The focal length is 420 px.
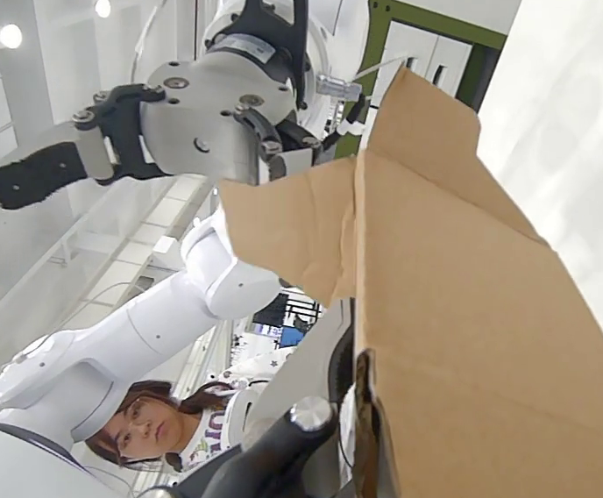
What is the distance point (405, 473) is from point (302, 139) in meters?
0.168

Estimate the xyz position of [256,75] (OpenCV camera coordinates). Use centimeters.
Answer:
(-2.2, -8.9, 23.0)

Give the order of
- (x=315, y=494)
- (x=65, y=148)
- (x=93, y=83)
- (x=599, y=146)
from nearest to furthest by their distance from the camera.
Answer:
(x=315, y=494)
(x=65, y=148)
(x=599, y=146)
(x=93, y=83)

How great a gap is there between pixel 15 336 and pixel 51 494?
539.0cm

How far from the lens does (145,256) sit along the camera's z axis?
605.9 centimetres

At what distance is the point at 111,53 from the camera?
17.940 feet

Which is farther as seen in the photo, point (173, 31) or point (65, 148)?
point (173, 31)

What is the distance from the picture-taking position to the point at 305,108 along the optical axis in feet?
0.898

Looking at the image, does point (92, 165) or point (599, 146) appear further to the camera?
point (599, 146)

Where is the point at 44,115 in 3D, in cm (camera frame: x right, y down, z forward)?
(-260.6, -135.7, 478.1)

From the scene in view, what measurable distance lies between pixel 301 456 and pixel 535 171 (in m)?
0.368

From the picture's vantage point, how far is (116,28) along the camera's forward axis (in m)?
5.438

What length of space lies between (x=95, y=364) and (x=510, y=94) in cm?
58.9

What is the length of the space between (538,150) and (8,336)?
18.622ft

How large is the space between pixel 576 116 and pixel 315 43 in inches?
8.37

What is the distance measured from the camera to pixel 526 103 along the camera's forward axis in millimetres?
395

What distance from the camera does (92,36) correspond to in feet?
16.874

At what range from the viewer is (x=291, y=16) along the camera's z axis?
240 mm

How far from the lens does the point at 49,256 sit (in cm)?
536.0

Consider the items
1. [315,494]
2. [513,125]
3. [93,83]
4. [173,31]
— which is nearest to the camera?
[315,494]

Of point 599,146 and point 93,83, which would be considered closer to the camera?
point 599,146

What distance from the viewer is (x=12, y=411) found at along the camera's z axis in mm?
516

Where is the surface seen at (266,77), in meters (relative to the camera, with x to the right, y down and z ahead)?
(-0.018, -0.089, 0.231)
